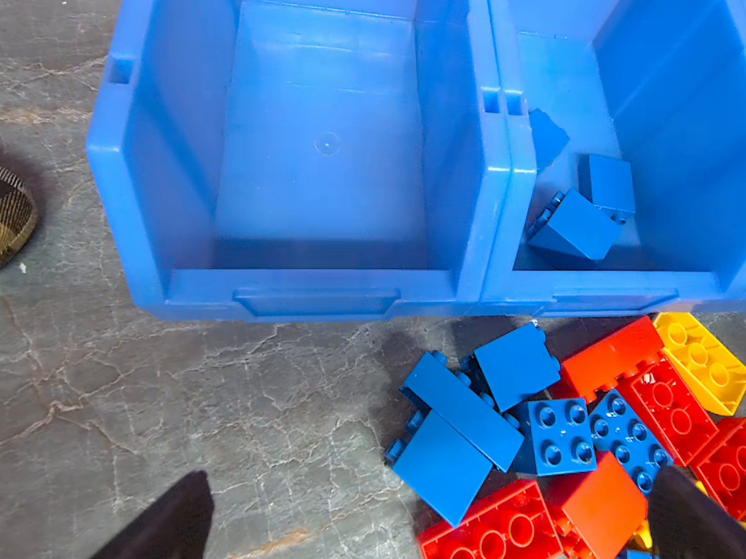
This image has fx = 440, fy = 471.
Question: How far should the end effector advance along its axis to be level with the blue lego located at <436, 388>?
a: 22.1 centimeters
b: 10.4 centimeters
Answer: b

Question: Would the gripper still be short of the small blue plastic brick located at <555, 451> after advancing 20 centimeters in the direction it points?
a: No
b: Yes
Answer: a

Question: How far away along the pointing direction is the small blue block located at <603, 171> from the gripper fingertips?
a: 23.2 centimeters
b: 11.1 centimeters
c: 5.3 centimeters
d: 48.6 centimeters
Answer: a

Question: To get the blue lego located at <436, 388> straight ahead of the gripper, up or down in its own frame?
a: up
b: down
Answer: b

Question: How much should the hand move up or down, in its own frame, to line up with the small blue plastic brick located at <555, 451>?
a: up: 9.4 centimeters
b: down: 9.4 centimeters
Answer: b

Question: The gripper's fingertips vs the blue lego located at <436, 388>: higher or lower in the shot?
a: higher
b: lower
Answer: b

